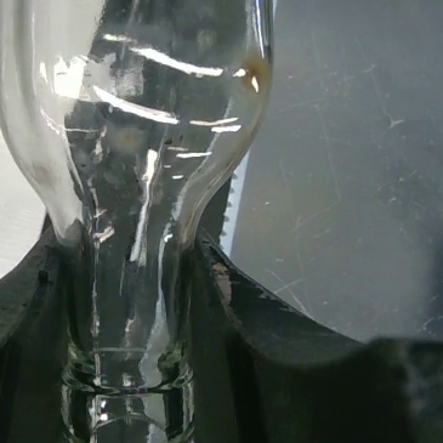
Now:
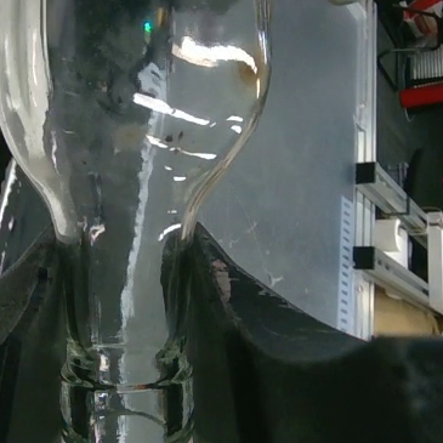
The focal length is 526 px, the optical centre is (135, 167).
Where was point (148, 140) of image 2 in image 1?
moved
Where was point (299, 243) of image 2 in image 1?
[425, 95]
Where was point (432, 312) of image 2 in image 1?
out of view
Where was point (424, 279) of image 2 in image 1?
out of view
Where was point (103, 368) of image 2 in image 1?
moved
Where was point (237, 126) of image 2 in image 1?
moved
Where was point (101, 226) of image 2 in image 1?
moved
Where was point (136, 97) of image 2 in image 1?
moved
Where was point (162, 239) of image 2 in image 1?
moved
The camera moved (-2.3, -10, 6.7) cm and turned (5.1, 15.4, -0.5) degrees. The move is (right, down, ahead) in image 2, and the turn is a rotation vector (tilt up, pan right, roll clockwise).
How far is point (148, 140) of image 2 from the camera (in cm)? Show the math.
Match in image 1: it moved, so can't triangulate
Depth by eye ≈ 10.5 cm
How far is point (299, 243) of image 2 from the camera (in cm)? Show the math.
Match in image 1: (425, 95)
Lens distortion: small
Without the rotation = (425, 95) rotated by (-5.1, -15.4, 0.5) degrees = (260, 149)
Shift in y = 149 - 243 = -94 px
Pixels from centre = 149 - 167 = -18 px
Depth = (focal length × move down - pixels from centre × move ahead) / shift = (526 × (-10) - (-18) × 6.7) / (-94) = (-5260 - (-120.6)) / (-94) = -5139.4 / (-94) = 54.7 cm
